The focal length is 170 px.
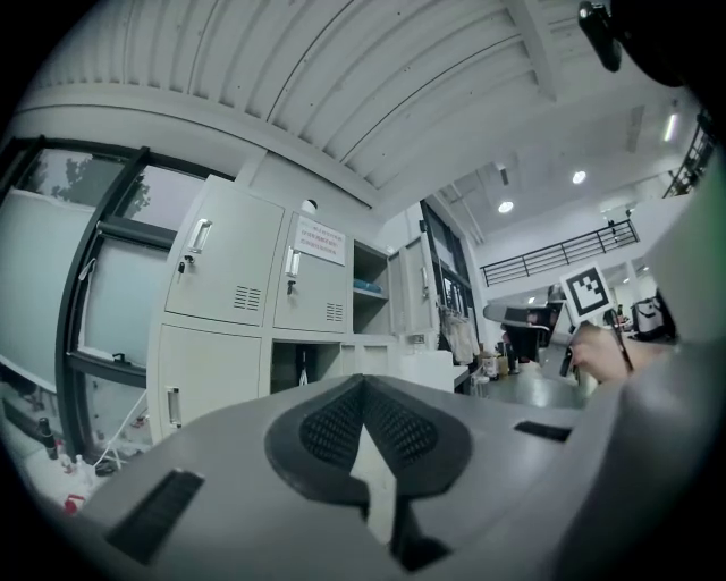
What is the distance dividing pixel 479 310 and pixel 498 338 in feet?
4.846

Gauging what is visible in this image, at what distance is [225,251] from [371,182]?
5.421ft

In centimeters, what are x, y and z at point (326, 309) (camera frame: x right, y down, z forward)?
(-12.2, 6.7, 58.9)

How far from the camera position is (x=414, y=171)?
1327mm

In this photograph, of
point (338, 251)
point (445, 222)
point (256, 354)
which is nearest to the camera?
point (256, 354)

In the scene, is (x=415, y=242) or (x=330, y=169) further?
(x=330, y=169)

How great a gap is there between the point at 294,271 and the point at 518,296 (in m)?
6.899

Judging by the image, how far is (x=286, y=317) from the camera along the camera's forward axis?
49.0 cm

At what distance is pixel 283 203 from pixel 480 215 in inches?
258.51

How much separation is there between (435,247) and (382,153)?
257.9cm

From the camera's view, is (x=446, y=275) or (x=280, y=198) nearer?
(x=280, y=198)

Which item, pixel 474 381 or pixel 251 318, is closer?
pixel 251 318

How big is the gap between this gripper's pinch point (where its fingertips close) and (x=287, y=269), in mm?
497

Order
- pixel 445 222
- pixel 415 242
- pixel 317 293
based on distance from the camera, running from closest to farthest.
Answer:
pixel 317 293 → pixel 415 242 → pixel 445 222

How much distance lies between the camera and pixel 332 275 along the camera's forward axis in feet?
2.101

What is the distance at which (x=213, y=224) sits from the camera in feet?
1.282

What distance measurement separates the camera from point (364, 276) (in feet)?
3.610

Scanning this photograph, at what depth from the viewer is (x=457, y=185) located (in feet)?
13.139

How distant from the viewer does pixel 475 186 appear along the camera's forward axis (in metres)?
3.974

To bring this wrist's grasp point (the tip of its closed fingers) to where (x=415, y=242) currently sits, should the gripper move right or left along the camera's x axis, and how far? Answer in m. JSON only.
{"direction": "right", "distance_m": 0.243}

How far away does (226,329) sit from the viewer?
370 mm

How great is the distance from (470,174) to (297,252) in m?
5.329

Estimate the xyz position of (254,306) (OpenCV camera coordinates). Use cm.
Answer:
(-29.7, 4.7, 43.4)

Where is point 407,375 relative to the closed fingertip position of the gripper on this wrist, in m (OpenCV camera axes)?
(0.220, 0.362, 0.663)

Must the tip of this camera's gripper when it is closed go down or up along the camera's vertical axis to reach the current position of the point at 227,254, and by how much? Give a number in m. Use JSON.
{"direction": "up", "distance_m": 0.153}

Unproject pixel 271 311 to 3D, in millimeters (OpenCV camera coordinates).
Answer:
(-259, 62, 464)

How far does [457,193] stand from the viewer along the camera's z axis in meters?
4.010
